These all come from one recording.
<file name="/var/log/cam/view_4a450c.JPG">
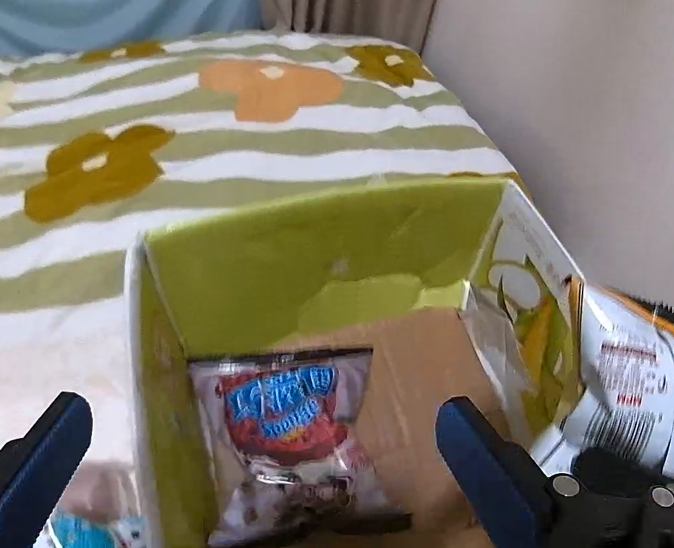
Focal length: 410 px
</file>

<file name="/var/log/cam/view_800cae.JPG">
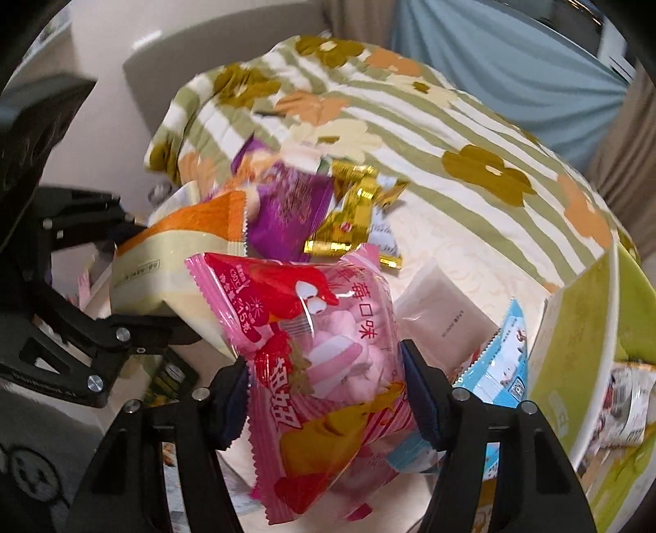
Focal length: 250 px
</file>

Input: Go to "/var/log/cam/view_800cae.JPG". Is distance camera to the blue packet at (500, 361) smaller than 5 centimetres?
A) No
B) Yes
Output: A) No
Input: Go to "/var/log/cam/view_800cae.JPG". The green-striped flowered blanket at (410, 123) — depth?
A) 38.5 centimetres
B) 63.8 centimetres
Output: B) 63.8 centimetres
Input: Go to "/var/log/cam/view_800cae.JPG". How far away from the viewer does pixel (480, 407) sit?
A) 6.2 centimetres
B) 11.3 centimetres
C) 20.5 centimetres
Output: A) 6.2 centimetres
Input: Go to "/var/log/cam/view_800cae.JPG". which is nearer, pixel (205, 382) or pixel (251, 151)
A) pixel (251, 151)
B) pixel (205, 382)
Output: B) pixel (205, 382)
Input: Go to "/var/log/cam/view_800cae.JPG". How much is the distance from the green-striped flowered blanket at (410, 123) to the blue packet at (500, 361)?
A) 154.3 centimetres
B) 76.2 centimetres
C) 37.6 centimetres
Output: B) 76.2 centimetres
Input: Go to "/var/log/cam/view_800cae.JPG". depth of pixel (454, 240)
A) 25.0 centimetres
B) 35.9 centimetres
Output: A) 25.0 centimetres
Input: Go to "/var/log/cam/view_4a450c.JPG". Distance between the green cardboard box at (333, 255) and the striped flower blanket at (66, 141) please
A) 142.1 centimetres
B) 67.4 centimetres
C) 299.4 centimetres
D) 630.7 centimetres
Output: B) 67.4 centimetres
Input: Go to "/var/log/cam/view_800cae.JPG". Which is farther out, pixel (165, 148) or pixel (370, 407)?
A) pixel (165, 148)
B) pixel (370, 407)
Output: A) pixel (165, 148)
